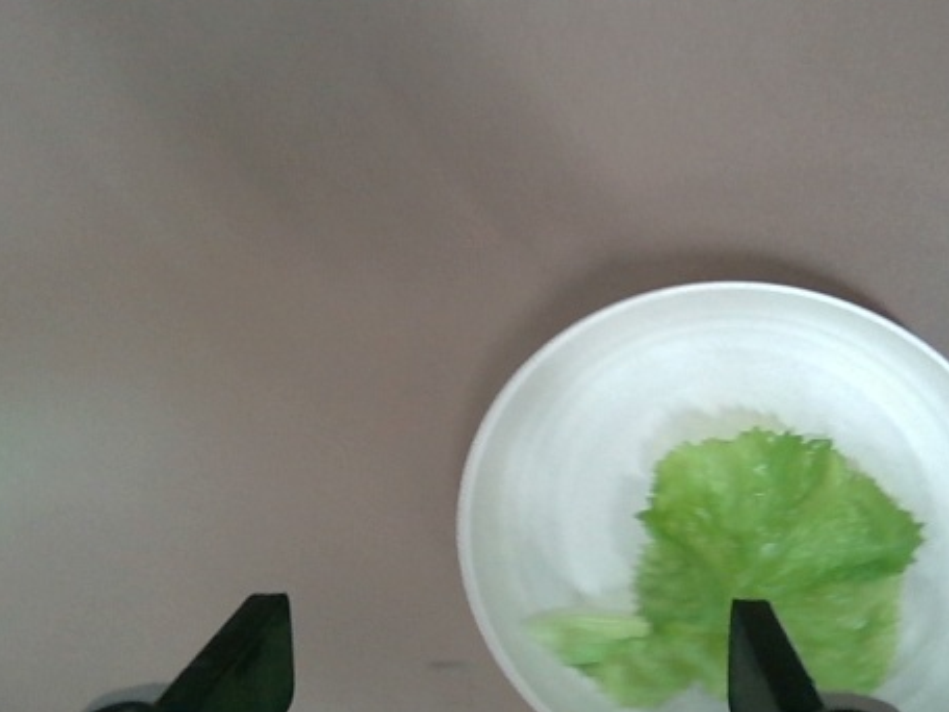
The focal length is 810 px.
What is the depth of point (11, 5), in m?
0.376
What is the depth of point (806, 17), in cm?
29.9
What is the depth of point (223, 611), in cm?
42.1
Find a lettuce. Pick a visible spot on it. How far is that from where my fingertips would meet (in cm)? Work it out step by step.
Where the fingertips would meet: at (509, 649), depth ≈ 16.4 cm
Lettuce: at (771, 534), depth ≈ 31.8 cm
Ahead = object depth - fingertip depth = 31.8 - 16.4 = 15.4 cm
Right of the fingertips ≈ 9.4 cm
Down from the fingertips ≈ 1.3 cm
Total distance = sqrt(ahead^2 + right^2 + down^2) = sqrt(15.4^2 + 9.4^2 + 1.3^2) = 18.1 cm
